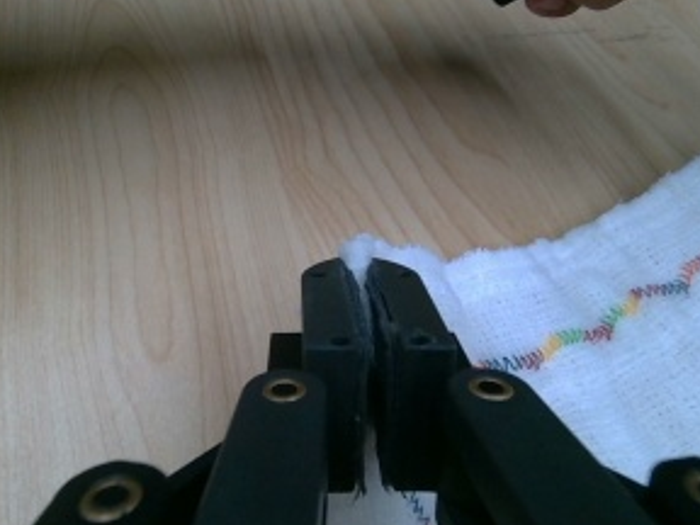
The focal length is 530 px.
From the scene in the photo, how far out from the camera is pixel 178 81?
188mm

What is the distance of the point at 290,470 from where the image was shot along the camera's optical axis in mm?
54

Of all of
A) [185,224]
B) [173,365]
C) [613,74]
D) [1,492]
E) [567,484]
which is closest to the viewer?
[567,484]

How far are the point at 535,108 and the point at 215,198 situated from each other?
0.14 m

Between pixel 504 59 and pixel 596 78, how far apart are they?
0.142 ft

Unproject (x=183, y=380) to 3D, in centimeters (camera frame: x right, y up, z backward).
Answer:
(-4.3, -3.0, -13.3)

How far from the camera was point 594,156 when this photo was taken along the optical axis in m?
0.21

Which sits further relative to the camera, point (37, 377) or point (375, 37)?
point (375, 37)

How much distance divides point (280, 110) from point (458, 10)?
0.11 m

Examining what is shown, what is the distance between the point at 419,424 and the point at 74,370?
0.09m

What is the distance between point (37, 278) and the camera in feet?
0.45

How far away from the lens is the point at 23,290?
5.31 inches

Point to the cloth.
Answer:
[674, 339]

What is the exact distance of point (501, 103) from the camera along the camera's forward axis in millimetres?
219

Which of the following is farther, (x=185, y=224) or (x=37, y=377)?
(x=185, y=224)

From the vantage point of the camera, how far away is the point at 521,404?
0.216 feet

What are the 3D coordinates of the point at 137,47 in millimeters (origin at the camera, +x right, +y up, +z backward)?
(-80, 81, -192)

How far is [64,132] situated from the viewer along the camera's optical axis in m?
0.17
